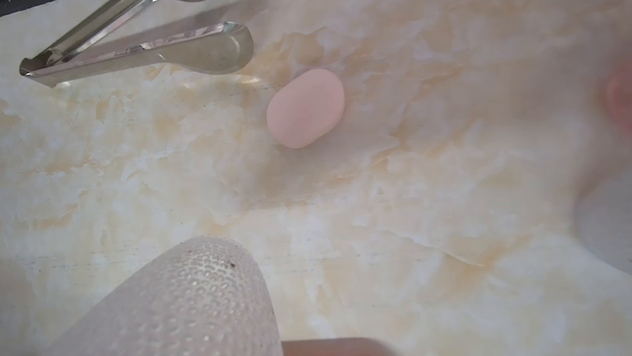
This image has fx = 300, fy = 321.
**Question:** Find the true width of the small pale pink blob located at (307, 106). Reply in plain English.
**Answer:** 5.9 centimetres wide.

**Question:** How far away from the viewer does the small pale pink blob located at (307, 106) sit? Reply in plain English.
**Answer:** About 21.2 centimetres.

